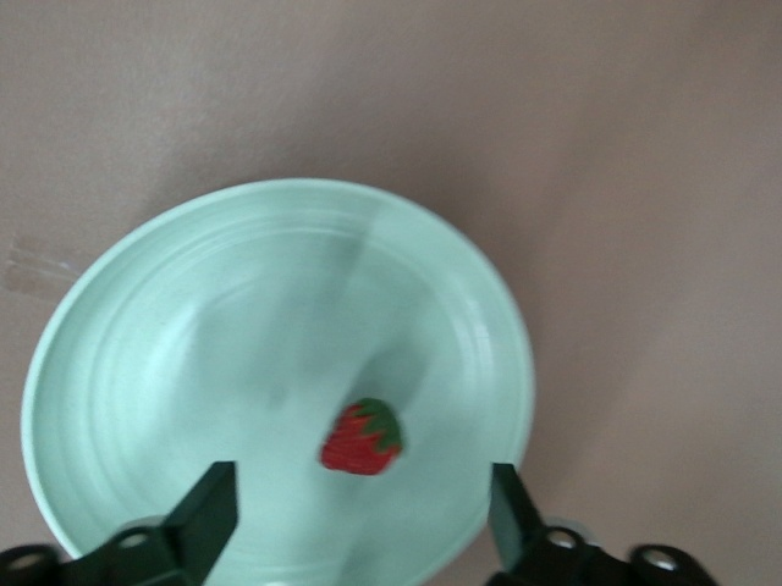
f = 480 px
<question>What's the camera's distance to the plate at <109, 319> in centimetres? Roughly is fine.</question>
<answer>18 cm</answer>
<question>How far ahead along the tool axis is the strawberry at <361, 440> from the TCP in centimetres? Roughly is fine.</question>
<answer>3 cm</answer>
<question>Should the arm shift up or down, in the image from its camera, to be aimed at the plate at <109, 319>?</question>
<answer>up</answer>
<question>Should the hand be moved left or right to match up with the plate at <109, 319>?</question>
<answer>left</answer>
